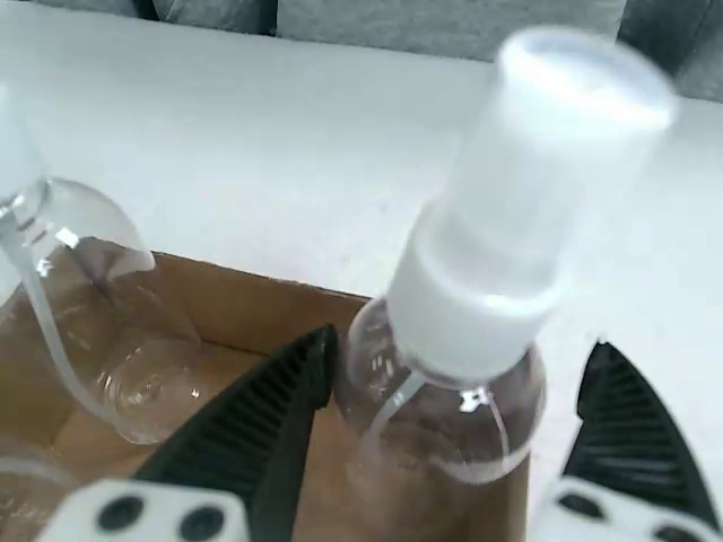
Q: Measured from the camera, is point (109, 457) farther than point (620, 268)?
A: Nope.
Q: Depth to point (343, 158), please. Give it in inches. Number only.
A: 11.7
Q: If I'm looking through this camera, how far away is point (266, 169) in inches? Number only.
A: 11.4
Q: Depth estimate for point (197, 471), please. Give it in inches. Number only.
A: 3.3
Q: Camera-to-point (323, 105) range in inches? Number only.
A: 12.7
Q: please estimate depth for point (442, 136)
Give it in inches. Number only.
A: 12.3
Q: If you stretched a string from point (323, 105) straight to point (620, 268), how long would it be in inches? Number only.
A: 7.8
